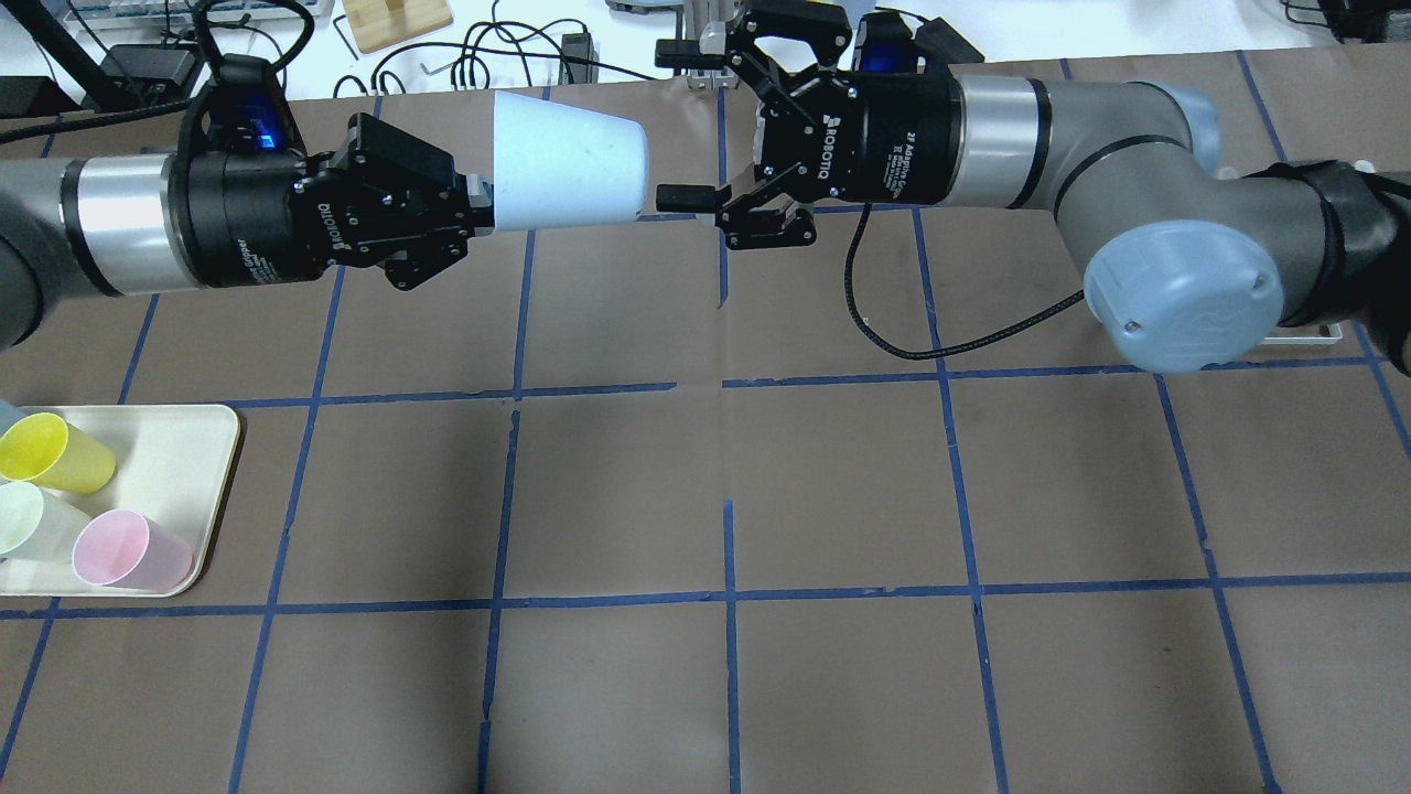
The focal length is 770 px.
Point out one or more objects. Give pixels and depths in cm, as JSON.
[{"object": "cream plastic tray", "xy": [20, 575], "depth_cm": 83.1}, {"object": "wooden stand", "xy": [374, 24], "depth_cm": 126.0}, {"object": "cream white cup", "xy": [35, 523], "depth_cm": 78.2}]
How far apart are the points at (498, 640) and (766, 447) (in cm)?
34.3
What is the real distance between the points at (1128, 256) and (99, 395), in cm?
108.8
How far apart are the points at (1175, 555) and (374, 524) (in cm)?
83.7
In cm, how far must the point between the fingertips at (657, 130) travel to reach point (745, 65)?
6.9
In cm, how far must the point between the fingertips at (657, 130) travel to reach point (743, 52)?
7.3
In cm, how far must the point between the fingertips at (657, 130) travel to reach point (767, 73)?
7.6
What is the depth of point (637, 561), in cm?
80.3
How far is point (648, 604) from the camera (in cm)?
78.2
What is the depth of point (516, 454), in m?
0.864
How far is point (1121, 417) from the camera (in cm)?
84.0
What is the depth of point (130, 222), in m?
0.394
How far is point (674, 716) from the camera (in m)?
0.742
